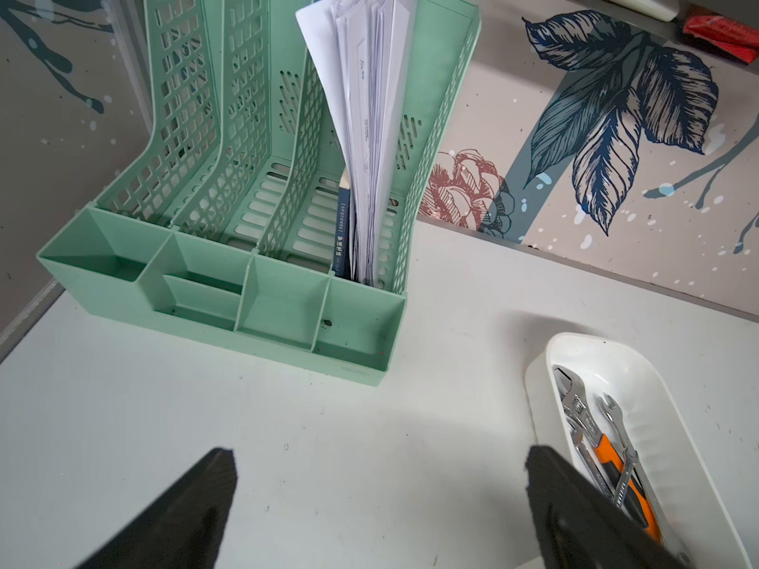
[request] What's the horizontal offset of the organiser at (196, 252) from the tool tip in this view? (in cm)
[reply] Lining my fingers up with the organiser at (196, 252) takes a sideways move of 19.5 cm left.
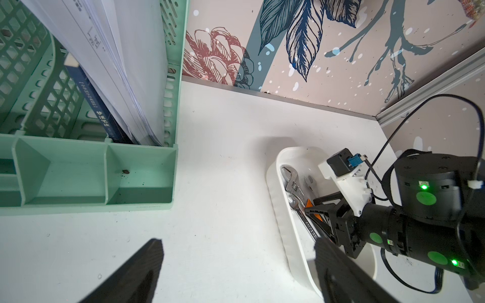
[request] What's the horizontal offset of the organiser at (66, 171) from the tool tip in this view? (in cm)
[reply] Lining my fingers up with the organiser at (66, 171) takes a sideways move of 24.1 cm left.
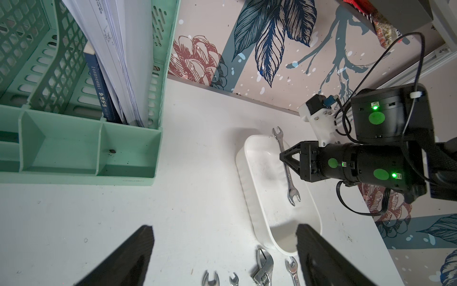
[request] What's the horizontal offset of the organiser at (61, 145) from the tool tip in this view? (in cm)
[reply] Lining my fingers up with the organiser at (61, 145) takes a sideways move of 25.9 cm left.
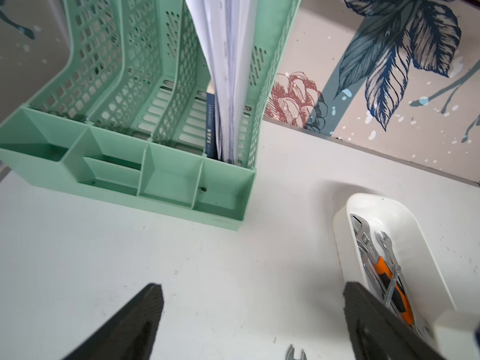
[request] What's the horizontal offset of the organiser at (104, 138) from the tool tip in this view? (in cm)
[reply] Lining my fingers up with the organiser at (104, 138) takes a sideways move of 22.0 cm left.
